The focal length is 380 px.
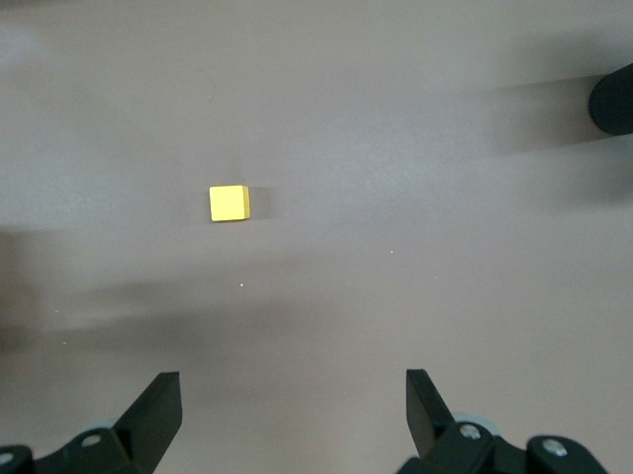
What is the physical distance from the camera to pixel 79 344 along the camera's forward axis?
2.076 feet

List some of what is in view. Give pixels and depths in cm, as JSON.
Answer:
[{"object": "yellow block", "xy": [228, 204], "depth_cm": 55.8}]

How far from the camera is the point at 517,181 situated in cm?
59.6

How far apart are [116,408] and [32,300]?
227 millimetres

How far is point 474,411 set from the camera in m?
0.629

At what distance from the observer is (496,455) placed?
0.325ft

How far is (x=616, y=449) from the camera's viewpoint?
24.80 inches

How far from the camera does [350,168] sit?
0.599 metres

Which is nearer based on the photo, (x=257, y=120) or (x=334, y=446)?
(x=257, y=120)

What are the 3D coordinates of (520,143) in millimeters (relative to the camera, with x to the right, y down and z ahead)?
(314, -148, 591)

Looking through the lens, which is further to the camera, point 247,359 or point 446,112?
point 247,359

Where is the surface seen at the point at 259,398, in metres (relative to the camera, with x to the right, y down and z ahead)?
(-0.099, 0.266, 0.634)

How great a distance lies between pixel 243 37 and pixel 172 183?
252 millimetres

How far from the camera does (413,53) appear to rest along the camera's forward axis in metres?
0.582

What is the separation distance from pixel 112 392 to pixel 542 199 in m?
0.771

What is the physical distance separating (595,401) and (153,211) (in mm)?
785

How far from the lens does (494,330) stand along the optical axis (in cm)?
61.7

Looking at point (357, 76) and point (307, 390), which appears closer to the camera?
point (357, 76)
